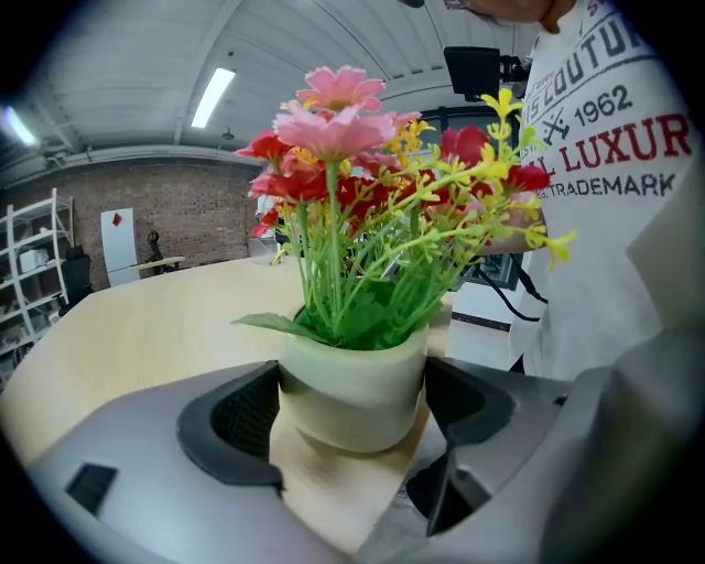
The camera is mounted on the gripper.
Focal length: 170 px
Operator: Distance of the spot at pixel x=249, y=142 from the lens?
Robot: approx. 2.59 metres
